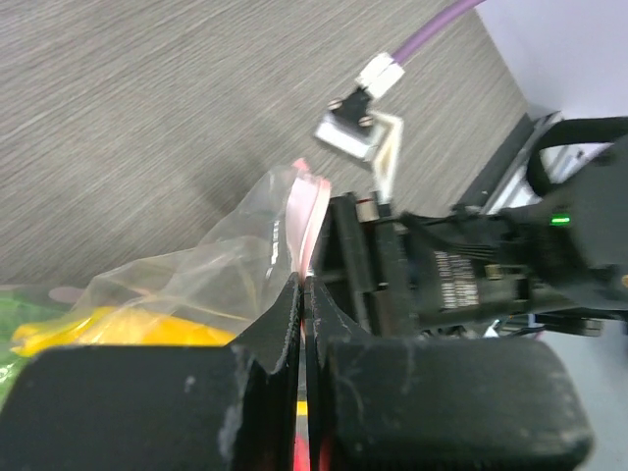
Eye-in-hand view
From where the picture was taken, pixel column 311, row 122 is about 35 cm away.
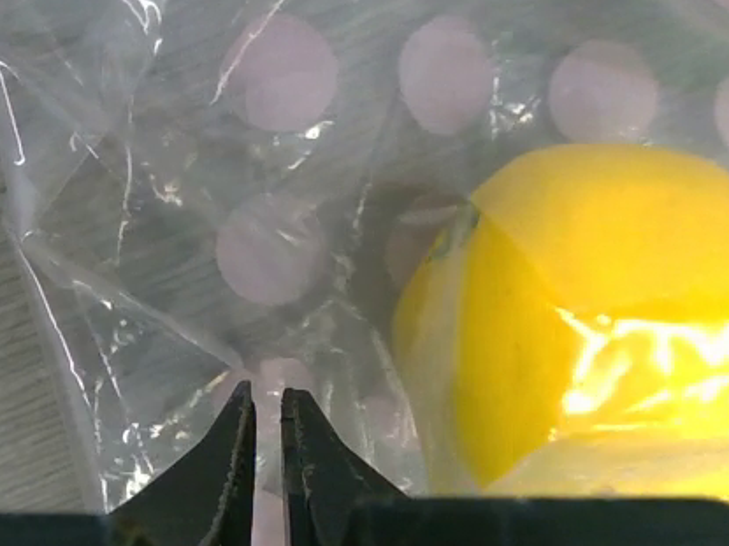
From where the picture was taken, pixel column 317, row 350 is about 17 cm away.
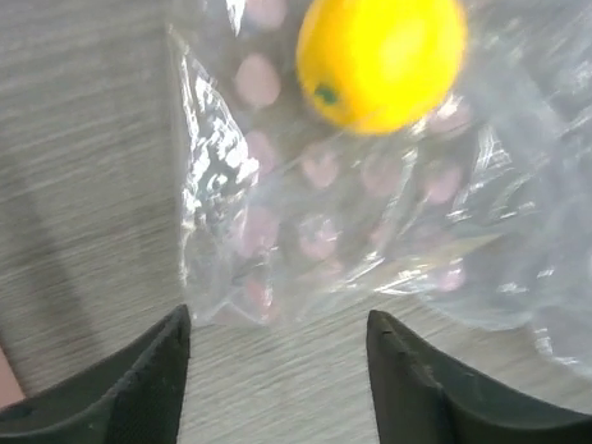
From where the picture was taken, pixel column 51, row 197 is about 25 cm away.
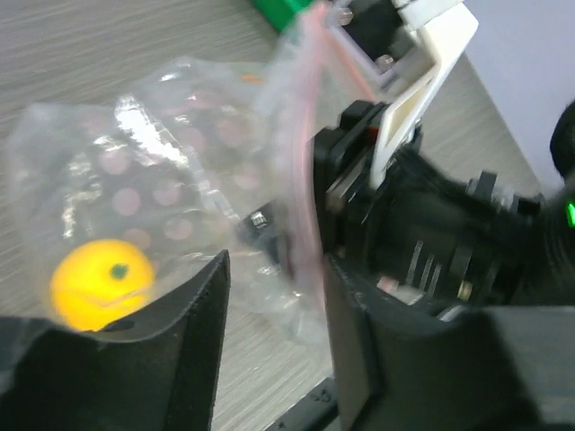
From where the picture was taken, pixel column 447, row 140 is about 53 cm away.
